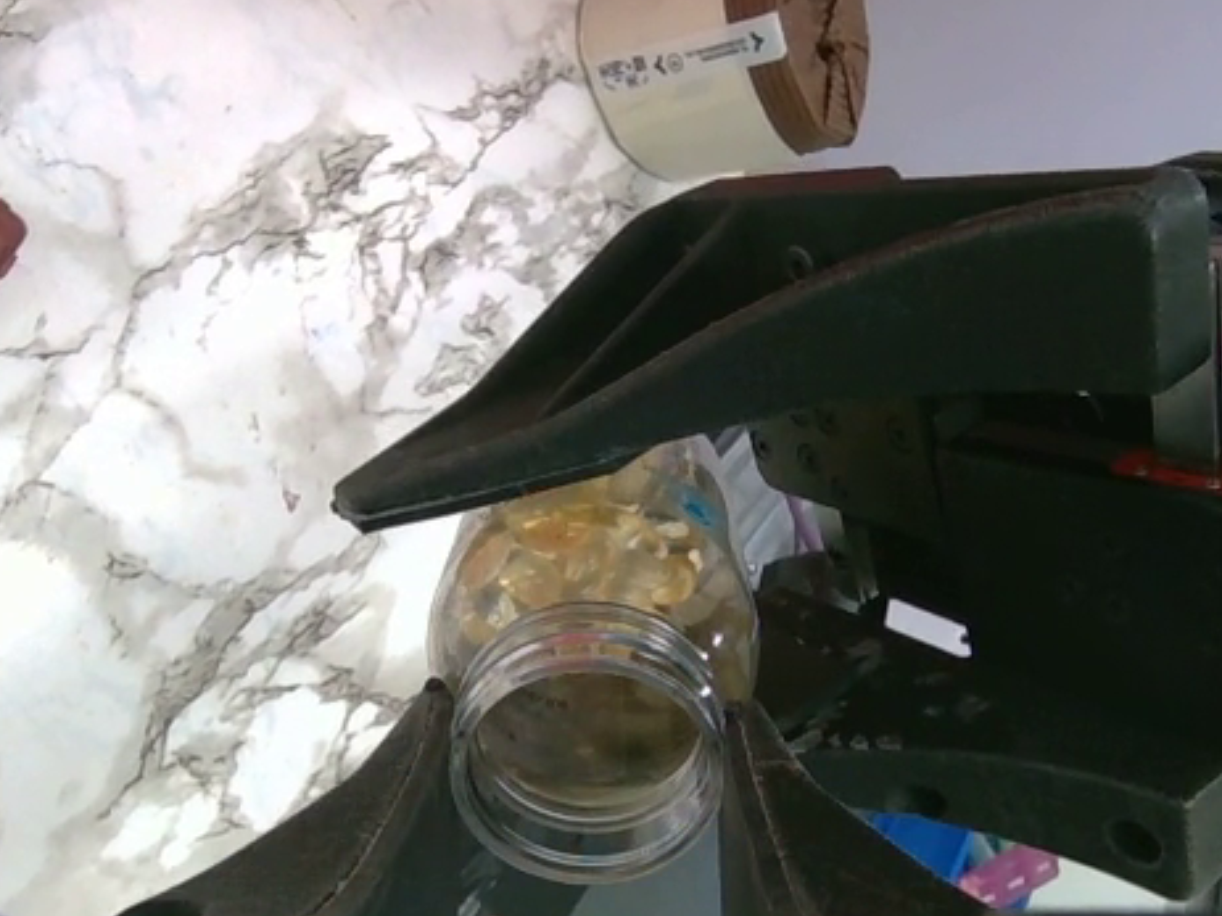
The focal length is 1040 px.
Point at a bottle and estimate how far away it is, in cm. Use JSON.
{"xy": [592, 616], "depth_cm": 13.6}
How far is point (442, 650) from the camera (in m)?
0.15
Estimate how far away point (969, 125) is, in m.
0.63
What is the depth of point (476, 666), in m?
0.13
